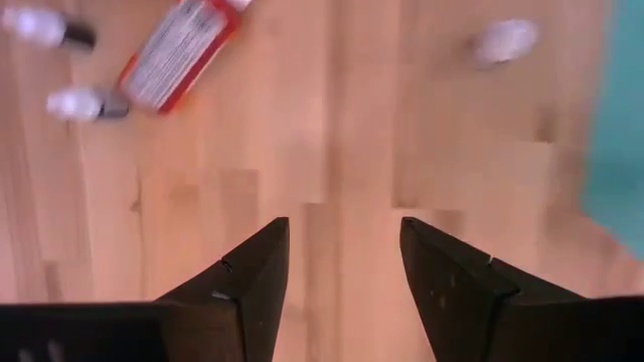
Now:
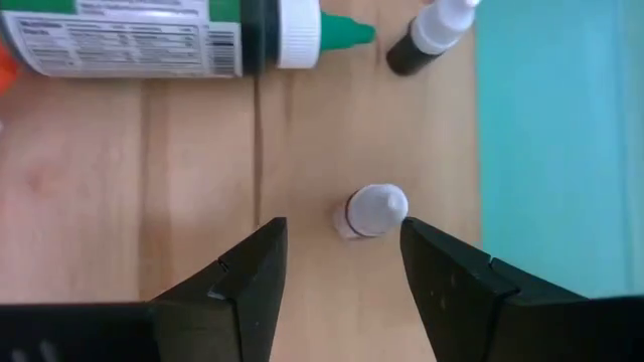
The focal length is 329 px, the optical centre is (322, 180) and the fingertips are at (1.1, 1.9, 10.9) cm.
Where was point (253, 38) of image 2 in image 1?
out of view
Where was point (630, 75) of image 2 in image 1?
out of view
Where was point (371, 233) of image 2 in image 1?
[506, 58]
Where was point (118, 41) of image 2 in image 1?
out of view
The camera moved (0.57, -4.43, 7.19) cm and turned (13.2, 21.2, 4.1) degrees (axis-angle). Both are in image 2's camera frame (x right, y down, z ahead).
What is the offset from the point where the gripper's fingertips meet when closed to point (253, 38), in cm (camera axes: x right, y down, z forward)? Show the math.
Same point in image 1: out of view, so can't triangulate
Depth by eye ≈ 10.8 cm
Right of the camera = (x - centre x) * depth / focal length = (253 - 322) * 10.8 / 329 = -2.3 cm
Down from the camera = (y - centre y) * depth / focal length = (38 - 180) * 10.8 / 329 = -4.7 cm
From the fingertips = (right, down, depth) - fingertips = (-2.3, -4.7, 10.8) - (1.1, 1.9, 10.9) = (-3.4, -6.6, -0.1) cm
Would the fingertips close on that exact spot? no
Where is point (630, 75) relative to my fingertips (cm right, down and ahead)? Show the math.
Same point in image 1: out of view, so can't triangulate
Depth by eye ≈ 18.4 cm
Right of the camera ≈ 17.5 cm
Down from the camera ≈ -5.9 cm
From the fingertips = (right, down, depth) - fingertips = (17.5, -5.9, 18.4) - (1.1, 1.9, 10.9) = (16.4, -7.8, 7.5) cm
Would the fingertips close on that exact spot? no
